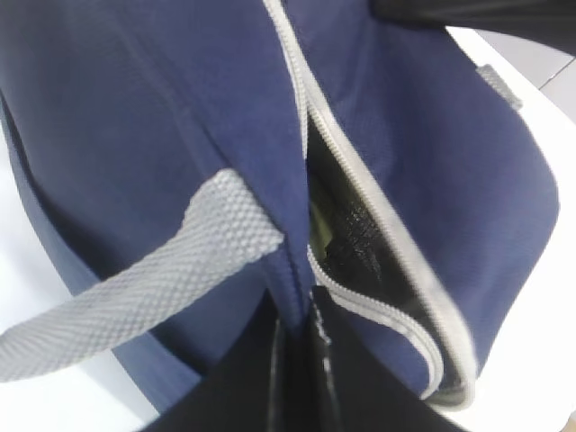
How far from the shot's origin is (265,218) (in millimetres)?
90

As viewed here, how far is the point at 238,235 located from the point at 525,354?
39.6 cm

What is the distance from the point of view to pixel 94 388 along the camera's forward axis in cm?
26.6

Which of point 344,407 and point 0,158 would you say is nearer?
point 344,407

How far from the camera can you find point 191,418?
0.06m

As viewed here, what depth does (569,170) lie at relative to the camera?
570mm

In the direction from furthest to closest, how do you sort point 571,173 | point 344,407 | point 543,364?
point 571,173 → point 543,364 → point 344,407

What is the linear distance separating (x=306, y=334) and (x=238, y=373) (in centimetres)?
2.3

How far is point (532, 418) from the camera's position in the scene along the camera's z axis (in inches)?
14.19

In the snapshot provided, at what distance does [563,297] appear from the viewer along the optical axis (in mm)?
447

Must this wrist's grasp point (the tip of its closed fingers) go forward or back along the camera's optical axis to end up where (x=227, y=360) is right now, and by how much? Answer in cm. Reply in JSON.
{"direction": "back", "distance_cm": 4.0}

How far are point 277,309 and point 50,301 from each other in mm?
237

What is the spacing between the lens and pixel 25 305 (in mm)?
274

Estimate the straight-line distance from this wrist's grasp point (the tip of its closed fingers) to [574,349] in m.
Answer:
0.41

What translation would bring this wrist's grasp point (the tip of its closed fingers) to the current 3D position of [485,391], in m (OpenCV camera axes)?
(0.157, 0.121, 0.239)

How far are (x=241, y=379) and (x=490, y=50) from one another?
2.351 feet

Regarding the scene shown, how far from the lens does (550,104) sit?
25.28 inches

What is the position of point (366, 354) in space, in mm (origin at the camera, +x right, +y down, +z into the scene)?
(15, 28, 83)

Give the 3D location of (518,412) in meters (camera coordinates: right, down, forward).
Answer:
(0.186, 0.170, 0.360)

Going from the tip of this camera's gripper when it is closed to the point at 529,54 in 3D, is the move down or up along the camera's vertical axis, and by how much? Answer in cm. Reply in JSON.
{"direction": "up", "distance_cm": 25.9}

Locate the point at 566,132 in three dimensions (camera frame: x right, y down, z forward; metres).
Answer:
(0.385, -0.095, 0.617)

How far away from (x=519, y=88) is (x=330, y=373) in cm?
67.7

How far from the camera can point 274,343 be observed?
86 mm

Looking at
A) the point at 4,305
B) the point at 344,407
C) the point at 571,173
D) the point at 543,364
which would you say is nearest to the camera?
the point at 344,407

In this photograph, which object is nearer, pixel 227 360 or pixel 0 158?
pixel 227 360

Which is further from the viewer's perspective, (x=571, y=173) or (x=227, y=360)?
(x=571, y=173)

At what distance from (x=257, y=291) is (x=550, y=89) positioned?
2.450 feet
